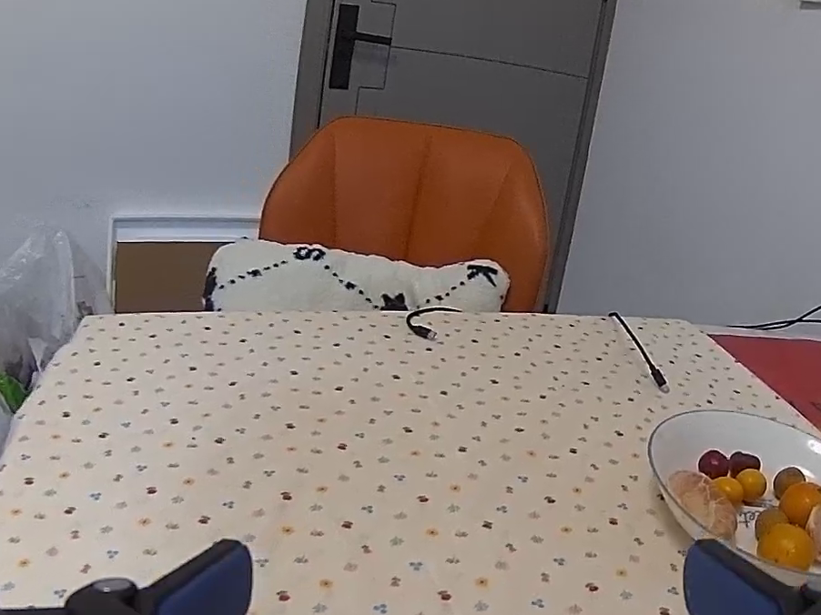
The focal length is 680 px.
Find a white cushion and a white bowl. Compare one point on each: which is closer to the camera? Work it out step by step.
White cushion: at (253, 272), depth ~ 99.9 cm
White bowl: at (688, 432), depth ~ 51.9 cm
Comparison: 51.9 < 99.9
Closer: white bowl
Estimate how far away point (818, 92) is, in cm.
113.4
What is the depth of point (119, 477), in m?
0.403
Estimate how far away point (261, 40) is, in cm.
157.0
